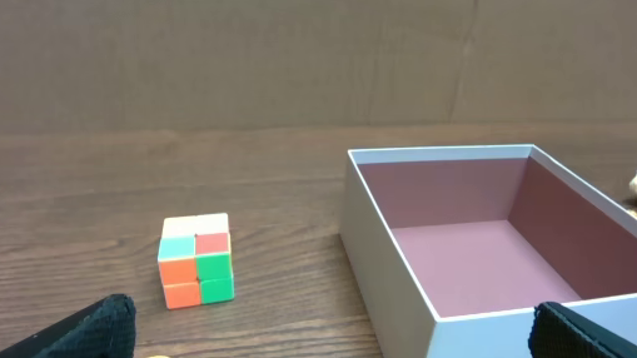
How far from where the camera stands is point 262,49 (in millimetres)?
559

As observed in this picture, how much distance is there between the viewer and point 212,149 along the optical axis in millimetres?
546

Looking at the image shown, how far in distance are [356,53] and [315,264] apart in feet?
1.136

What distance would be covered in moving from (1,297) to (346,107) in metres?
0.465

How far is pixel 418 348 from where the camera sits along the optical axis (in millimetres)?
224

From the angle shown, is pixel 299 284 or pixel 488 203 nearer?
pixel 299 284

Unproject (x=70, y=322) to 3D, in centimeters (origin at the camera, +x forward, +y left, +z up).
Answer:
(7.9, 4.7, -2.7)

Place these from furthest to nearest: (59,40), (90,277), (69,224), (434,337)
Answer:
(59,40)
(69,224)
(90,277)
(434,337)

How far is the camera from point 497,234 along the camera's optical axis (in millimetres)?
411

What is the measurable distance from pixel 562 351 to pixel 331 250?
30.2 centimetres

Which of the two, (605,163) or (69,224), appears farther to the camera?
(605,163)

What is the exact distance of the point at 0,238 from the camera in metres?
0.374

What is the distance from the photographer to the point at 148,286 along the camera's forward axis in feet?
1.089

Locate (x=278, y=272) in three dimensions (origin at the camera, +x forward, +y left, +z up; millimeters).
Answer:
(352, 34, -80)

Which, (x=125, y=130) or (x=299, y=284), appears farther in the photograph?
(x=125, y=130)

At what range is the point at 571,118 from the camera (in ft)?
2.364

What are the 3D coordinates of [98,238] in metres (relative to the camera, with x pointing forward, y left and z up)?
(0.380, 0.201, -0.054)

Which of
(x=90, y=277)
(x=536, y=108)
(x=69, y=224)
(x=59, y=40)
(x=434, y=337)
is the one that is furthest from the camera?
(x=536, y=108)

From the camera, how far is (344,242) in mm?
379

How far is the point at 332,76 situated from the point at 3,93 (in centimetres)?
43.0

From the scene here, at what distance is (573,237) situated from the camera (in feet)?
1.131

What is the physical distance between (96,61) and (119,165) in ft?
0.477
